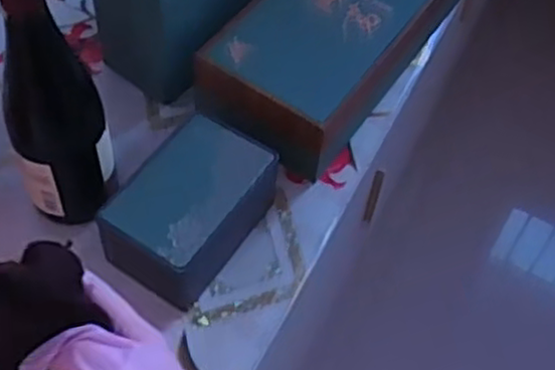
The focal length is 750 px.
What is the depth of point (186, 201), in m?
0.64
